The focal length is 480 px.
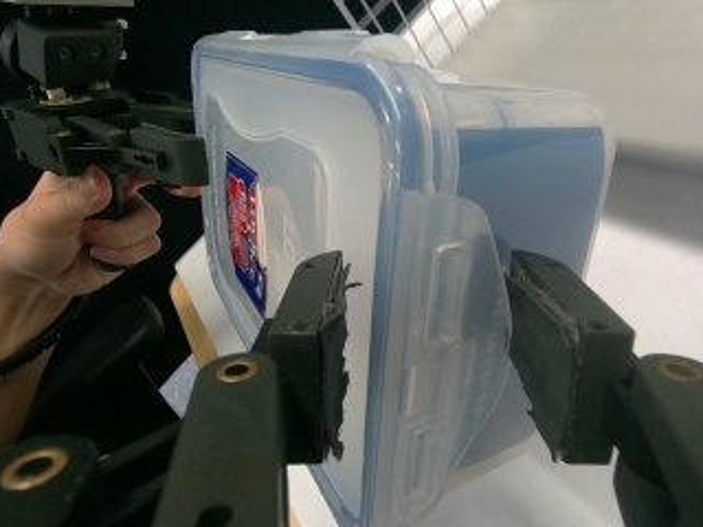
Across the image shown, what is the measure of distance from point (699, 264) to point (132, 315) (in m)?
0.451

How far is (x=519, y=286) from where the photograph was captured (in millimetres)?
94

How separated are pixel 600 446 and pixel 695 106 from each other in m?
0.234

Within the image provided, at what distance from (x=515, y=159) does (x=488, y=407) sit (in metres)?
0.067

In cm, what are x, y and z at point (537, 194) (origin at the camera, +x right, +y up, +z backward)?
(4.2, 1.5, -10.4)

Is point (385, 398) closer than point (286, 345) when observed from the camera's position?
No

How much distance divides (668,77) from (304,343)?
0.280 meters

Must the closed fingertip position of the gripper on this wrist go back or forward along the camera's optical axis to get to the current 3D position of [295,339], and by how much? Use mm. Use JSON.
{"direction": "back", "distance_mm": 39}

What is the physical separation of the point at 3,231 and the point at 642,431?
0.337 metres

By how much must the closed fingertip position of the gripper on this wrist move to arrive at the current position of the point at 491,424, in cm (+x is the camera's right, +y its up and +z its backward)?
(2.2, -3.8, -1.9)

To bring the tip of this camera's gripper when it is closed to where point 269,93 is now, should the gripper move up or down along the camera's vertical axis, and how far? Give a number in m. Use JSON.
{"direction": "up", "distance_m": 0.068}

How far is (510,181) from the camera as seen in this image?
9.7 centimetres

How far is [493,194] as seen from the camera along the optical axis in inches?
3.79

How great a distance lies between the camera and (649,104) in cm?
24.9

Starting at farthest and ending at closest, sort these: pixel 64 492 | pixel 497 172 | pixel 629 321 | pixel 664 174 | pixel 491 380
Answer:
pixel 664 174, pixel 629 321, pixel 491 380, pixel 497 172, pixel 64 492

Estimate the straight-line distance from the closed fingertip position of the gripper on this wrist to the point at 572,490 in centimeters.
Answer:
12.9

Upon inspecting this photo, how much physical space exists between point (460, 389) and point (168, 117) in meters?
0.238

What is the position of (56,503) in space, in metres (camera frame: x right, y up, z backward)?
(-0.030, -0.024, -0.050)

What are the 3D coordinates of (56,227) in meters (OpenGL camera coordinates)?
(-0.164, 0.020, -0.277)

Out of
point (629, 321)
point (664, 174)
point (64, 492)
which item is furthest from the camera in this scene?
point (664, 174)

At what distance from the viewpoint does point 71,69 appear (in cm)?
26.2

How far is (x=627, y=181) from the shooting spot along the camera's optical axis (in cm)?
24.7

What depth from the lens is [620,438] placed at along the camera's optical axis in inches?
2.69

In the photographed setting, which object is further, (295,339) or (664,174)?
(664,174)

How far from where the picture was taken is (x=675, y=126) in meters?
0.230

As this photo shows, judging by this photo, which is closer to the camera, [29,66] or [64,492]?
[64,492]

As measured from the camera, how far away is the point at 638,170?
24.6cm
